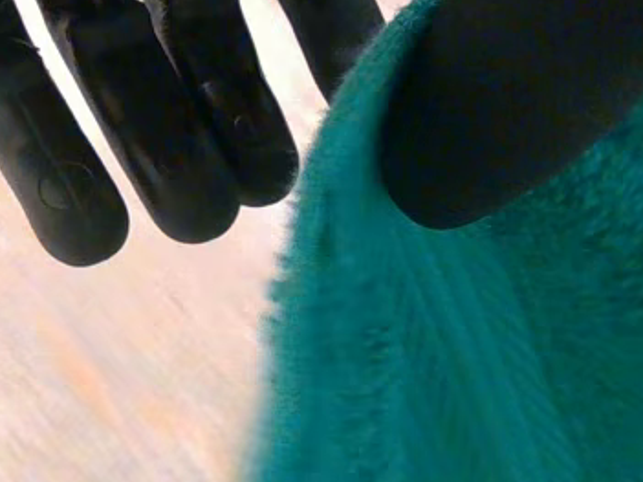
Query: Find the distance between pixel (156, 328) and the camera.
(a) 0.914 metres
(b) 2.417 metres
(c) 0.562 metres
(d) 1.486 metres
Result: c
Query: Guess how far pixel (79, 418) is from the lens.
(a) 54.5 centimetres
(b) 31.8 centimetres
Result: a
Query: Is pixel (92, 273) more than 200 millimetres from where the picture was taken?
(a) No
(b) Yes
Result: b
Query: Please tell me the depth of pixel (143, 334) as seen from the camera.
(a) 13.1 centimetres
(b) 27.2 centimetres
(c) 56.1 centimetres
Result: c
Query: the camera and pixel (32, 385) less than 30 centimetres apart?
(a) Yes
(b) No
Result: b
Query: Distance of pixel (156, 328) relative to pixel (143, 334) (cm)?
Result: 1.1 centimetres
